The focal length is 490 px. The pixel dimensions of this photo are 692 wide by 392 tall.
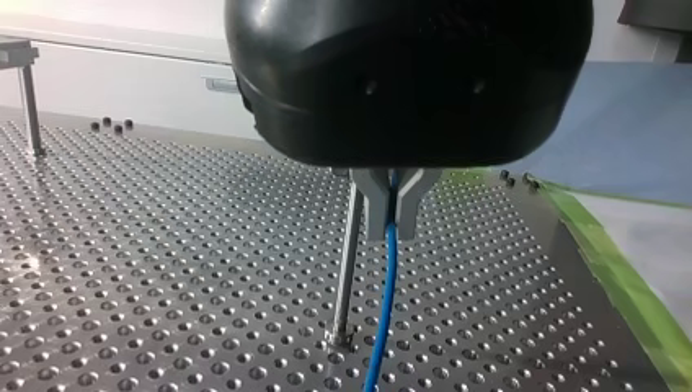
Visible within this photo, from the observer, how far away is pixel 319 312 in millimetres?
320

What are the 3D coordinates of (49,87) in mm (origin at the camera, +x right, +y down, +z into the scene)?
(-678, -279, 1117)

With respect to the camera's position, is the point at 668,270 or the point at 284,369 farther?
the point at 668,270

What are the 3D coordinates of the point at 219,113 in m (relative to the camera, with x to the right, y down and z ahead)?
(-0.296, -0.219, 1.110)

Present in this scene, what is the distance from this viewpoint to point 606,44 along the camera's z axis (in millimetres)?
1185

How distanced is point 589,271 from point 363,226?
19.8 centimetres

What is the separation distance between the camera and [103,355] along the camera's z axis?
0.264 metres

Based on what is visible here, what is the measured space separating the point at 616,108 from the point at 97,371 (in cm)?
94.8

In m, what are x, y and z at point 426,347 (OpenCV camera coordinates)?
(0.045, 0.082, 0.300)

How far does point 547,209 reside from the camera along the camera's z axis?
553 mm

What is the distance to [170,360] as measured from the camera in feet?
0.867

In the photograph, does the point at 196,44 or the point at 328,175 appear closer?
the point at 328,175

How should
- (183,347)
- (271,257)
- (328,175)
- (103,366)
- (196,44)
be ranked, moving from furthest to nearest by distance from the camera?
(196,44) → (328,175) → (271,257) → (183,347) → (103,366)

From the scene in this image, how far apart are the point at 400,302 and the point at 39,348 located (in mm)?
213

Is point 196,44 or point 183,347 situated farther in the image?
point 196,44

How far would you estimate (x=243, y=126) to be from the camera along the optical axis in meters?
1.119

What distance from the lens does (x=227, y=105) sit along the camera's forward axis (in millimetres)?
1103

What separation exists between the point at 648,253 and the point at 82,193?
0.530m

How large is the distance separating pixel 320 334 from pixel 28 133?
16.04 inches

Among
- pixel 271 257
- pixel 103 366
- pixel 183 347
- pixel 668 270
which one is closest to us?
pixel 103 366

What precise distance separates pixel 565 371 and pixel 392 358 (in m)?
0.104

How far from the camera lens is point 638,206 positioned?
0.614m

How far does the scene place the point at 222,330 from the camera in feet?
0.965
